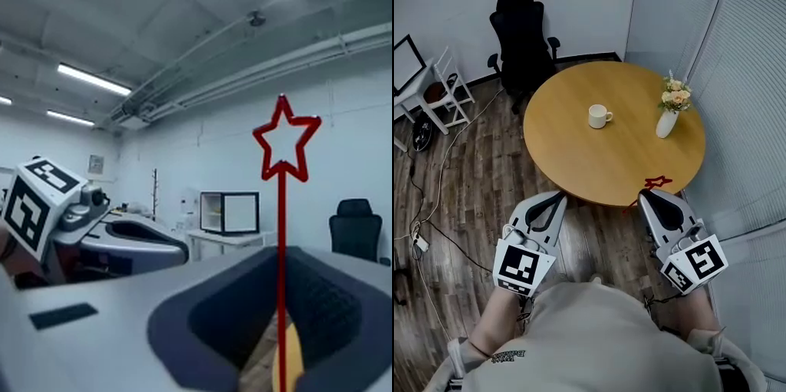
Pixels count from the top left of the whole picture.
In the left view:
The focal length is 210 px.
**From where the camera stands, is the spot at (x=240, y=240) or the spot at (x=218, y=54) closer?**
The spot at (x=240, y=240)

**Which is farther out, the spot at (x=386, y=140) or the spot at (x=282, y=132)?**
The spot at (x=282, y=132)

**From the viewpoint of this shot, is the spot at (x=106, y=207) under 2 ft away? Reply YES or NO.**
YES

